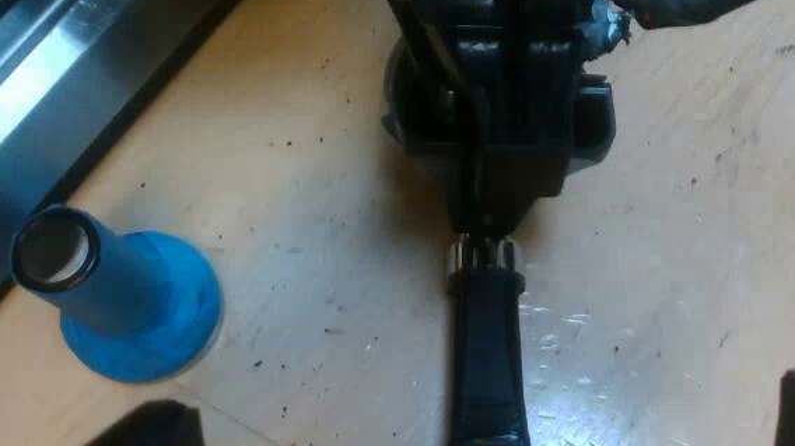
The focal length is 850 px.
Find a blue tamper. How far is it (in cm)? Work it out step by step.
Location: (132, 308)
Edge pixels: (93, 369), (131, 233)
Size in pixels = √((131 − 93)² + (369 − 233)²) = 141 px
Real size ≈ 4.5 cm
Depth = focal length × real size ÷ size in pixels = 850 × 4.5 ÷ 141 = 27.1 cm
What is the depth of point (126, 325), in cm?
25.6
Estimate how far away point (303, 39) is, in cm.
32.1
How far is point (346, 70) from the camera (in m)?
0.32
